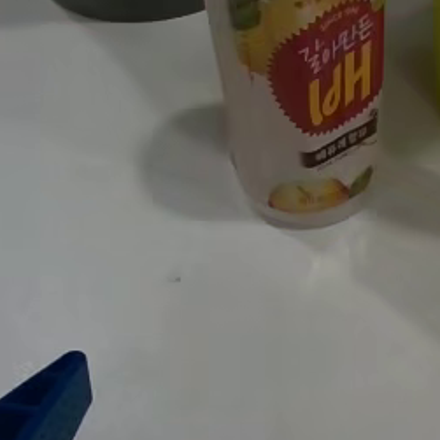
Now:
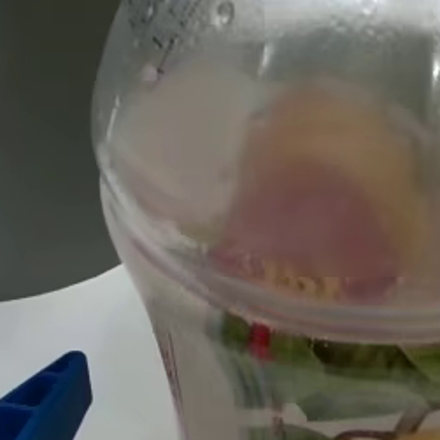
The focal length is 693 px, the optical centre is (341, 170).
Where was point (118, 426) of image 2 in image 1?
[202, 89]
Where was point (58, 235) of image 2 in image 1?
out of view
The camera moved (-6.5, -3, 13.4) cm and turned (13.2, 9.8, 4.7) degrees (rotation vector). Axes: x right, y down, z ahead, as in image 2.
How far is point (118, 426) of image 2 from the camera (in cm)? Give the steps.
In image 1: (202, 89)
Lens distortion: small
Without the rotation = (202, 89) rotated by (-13.2, -9.8, -4.7) degrees = (72, 267)
Parallax in y = 267 - 426 = -159 px
Pixels from centre = 267 - 170 = 97 px
Depth = (focal length * move down - pixels from centre * move ahead) / parallax = (693 * (-3) - 97 * 13.4) / (-159) = (-2079 - 1299.8) / (-159) = -3378.8 / (-159) = 21.3 cm
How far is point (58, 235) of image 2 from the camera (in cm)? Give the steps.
In image 1: out of view, so can't triangulate
Estimated depth ~ 23.6 cm
